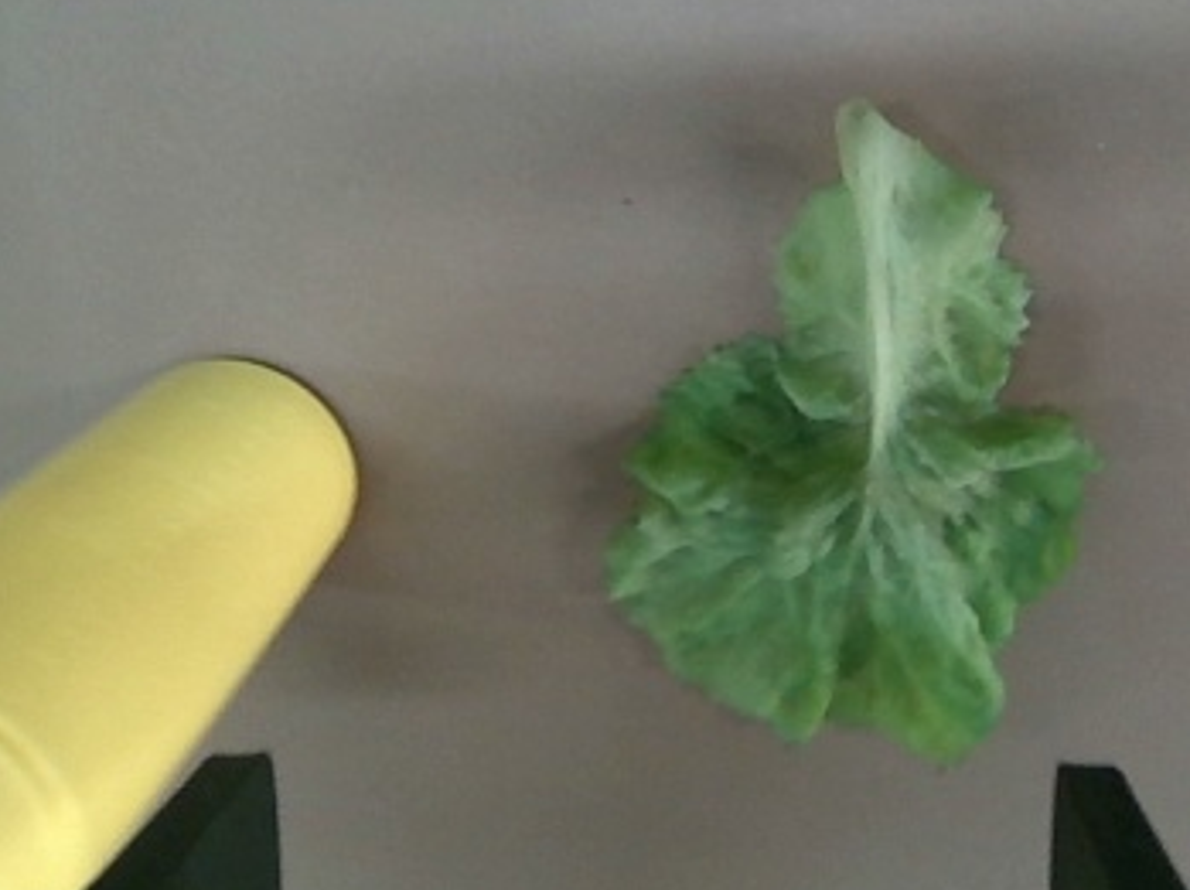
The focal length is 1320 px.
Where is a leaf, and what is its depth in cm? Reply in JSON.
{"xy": [860, 513], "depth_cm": 32.9}
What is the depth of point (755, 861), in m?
0.387
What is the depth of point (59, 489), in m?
0.271
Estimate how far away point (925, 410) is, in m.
0.322
